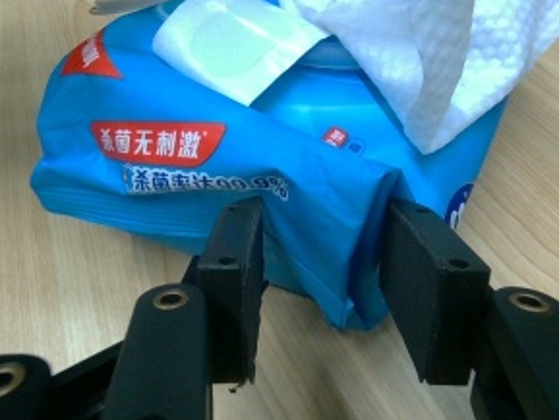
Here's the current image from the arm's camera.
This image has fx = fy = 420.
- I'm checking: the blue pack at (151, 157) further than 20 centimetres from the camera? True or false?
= False.
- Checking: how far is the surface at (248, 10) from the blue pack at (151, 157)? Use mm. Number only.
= 47
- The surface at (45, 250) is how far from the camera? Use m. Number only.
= 0.167
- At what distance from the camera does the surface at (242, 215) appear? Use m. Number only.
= 0.089
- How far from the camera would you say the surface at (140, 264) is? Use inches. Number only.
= 6.4
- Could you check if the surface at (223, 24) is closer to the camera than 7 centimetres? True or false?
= False.
